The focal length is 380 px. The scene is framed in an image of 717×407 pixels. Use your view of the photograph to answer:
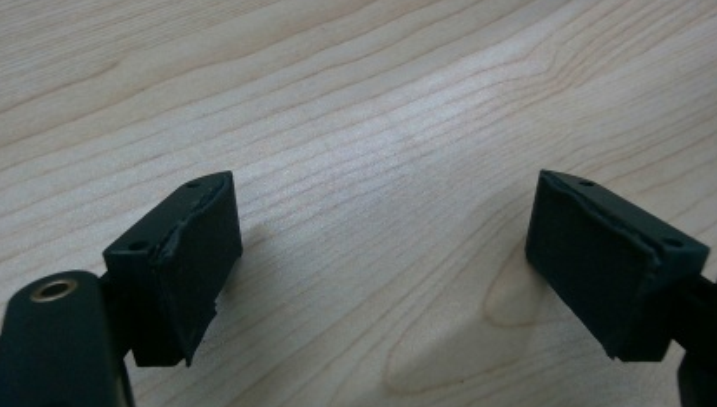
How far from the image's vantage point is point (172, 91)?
127 mm

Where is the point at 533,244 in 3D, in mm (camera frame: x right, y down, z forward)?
(45, 10, 95)

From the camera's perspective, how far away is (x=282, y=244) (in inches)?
4.12

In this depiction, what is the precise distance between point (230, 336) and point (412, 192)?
2.48 inches

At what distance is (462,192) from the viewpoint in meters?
0.11

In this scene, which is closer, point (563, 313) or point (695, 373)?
point (695, 373)

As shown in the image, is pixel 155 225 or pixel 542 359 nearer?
pixel 155 225

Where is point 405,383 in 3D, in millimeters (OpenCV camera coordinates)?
(11, 43, 90)

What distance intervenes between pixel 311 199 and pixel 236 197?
2.2 cm

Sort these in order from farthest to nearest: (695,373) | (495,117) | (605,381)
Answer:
1. (495,117)
2. (605,381)
3. (695,373)

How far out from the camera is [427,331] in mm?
95

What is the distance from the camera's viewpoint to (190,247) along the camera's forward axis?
70 millimetres

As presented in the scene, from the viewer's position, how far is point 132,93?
12.6 centimetres

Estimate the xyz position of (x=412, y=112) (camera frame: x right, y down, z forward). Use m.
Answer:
(0.018, -0.030, 0.124)

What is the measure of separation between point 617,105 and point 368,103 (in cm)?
8.4

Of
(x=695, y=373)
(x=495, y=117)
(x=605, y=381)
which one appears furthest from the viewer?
(x=495, y=117)

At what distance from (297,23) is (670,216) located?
13.8 cm

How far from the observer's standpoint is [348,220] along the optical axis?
0.11 meters

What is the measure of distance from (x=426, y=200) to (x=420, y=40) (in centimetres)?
6.5

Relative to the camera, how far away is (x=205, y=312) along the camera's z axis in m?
0.07

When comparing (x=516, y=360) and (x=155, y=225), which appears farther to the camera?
(x=516, y=360)

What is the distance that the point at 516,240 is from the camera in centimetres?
10.6

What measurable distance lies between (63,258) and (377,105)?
0.10 meters
